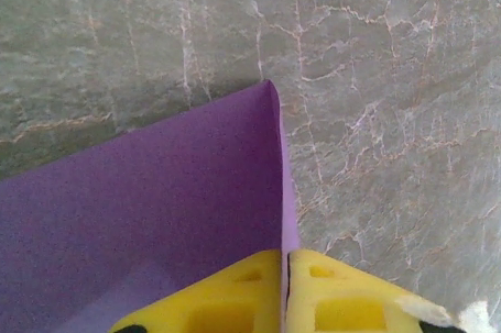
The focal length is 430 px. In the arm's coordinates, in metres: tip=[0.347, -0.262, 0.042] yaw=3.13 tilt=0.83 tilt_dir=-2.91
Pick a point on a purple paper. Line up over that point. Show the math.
Purple paper: at (77, 242)
Spot straight below the gripper: (229, 233)
Error right in the picture ~ -0.034 m
Error up in the picture ~ 0.012 m, ignoring height (the point only appears below the landing spot because of the viewpoint)
Picture right, in the arm's axes = (cos(yaw), sin(yaw)) = (cos(3.13), sin(3.13)) = (-1.000, 0.012)
Picture up, in the arm's axes = (-sin(yaw), cos(yaw)) = (-0.012, -1.000)
Move = error right * picture right + error up * picture up = -0.034 * (-1.000, 0.012) + 0.012 * (-0.012, -1.000) = (0.034, -0.012) m
New position = tip + move = (0.347, -0.262) + (0.034, -0.012) = (0.381, -0.274) m
Length of the move = sqrt(0.034**2 + (-0.012)**2) = 0.036 m
Lined up before the move (within 0.02 m)? 0.036 >= 0.02, so no
